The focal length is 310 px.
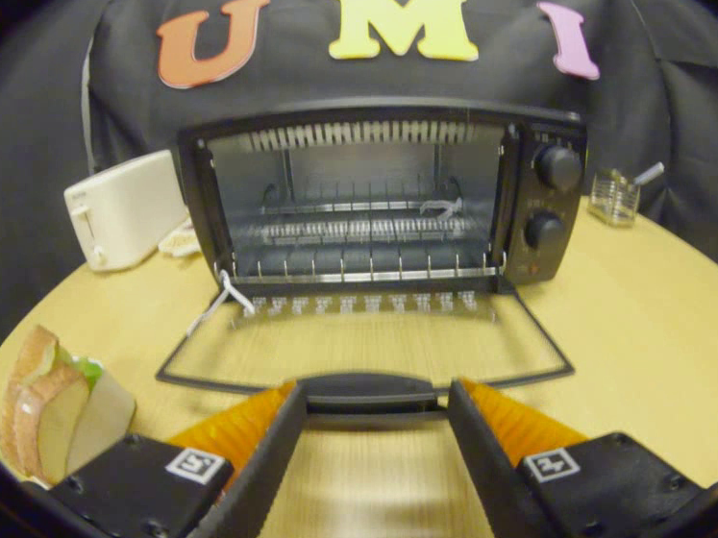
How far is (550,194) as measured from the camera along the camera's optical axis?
8.41 inches

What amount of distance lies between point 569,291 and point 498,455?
270 millimetres

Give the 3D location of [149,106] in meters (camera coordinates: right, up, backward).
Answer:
(-0.565, 0.483, -0.550)

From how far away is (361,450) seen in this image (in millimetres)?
145

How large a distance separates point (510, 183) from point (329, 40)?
24.71 inches

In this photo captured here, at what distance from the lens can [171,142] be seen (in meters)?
0.61

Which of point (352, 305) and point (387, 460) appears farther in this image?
point (352, 305)

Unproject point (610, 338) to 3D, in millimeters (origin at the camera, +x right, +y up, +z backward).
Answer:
(215, -71, -193)

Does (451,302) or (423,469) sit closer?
(423,469)

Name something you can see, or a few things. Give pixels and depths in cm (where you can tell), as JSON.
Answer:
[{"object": "wire rack", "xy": [361, 227]}, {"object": "small glass jar", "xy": [615, 196]}, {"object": "black toaster oven", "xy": [544, 203], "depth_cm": 21.8}, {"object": "white pop-up toaster", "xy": [121, 207], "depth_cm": 33.8}]

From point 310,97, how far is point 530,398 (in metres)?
0.72

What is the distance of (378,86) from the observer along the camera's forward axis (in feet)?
1.87

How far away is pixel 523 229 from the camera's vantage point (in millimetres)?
232

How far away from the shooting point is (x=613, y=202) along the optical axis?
40.4 centimetres

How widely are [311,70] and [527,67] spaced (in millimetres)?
524

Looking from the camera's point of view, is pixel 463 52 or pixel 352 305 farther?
pixel 463 52

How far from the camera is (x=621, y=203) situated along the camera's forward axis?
1.294ft

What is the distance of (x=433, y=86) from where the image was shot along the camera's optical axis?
0.57 meters
